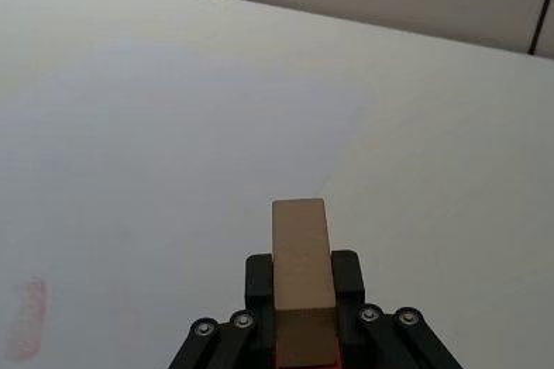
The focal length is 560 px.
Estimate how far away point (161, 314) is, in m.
0.230
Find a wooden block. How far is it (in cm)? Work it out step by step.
Location: (303, 271)
Edges: (300, 200), (306, 365)
Size in pixels = √((306 − 300)² + (365 − 200)²) = 165 px
Real size ≈ 5.1 cm
Depth = focal length × real size / size in pixels = 560 × 5.1 / 165 = 17.3 cm
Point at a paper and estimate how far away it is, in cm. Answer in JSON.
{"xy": [14, 324], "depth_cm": 22.2}
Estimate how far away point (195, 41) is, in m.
0.433
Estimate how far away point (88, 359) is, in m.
0.211
